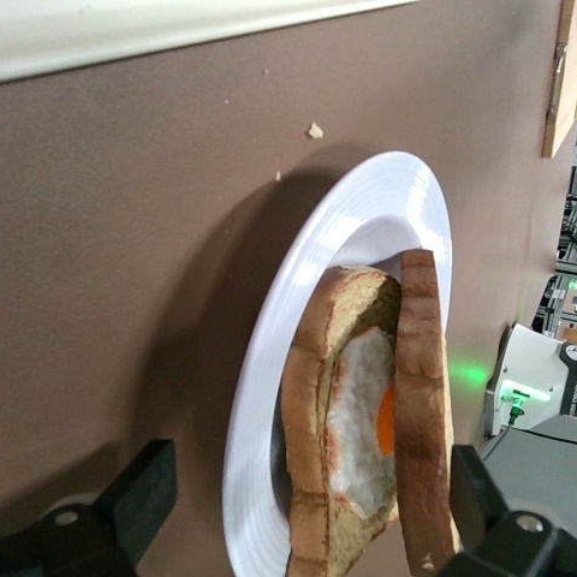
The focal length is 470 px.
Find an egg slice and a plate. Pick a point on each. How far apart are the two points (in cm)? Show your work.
Egg slice: at (358, 421), depth ≈ 20.2 cm
Plate: at (385, 209), depth ≈ 21.9 cm
Offset across the image ≈ 9.6 cm
Depth offset = 21.9 - 20.2 = 1.7 cm
Straight-line distance = sqrt(offset across the image^2 + depth offset^2) = sqrt(9.6^2 + 1.7^2) = 9.7 cm
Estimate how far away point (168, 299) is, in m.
0.15
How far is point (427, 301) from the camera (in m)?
0.21
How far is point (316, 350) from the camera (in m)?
0.18
